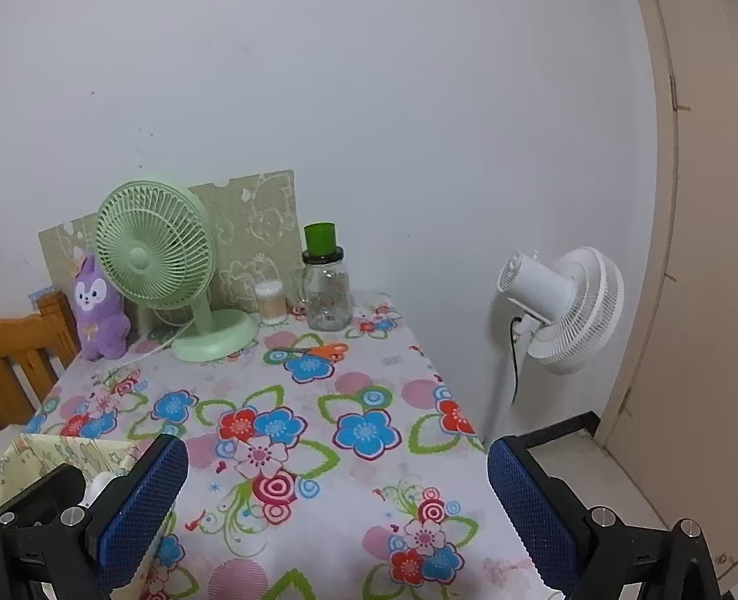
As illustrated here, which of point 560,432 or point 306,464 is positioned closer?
point 306,464

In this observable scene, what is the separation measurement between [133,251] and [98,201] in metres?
0.286

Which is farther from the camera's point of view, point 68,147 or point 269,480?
point 68,147

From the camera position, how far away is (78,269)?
22.61 inches

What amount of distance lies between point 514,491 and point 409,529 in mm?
254

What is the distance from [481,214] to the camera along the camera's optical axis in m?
0.777

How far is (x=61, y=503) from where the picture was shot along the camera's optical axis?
0.083 meters

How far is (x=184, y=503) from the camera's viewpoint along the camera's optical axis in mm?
309

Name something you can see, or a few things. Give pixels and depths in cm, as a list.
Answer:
- cotton swab tub (270, 303): 67.1 cm
- box (62, 453): 26.1 cm
- white floor fan (564, 309): 67.6 cm
- green cap (320, 240): 58.8 cm

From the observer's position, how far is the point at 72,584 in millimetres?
32

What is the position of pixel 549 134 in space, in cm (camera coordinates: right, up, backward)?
(43.5, 40.3, -72.8)

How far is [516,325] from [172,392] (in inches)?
26.47

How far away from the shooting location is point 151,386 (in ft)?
1.666

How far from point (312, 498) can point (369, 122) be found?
640 mm

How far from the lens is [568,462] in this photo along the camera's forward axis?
111.7 centimetres

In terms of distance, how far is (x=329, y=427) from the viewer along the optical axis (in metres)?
0.424

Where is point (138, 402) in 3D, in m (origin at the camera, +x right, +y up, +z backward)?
(-0.358, -0.155, -0.467)
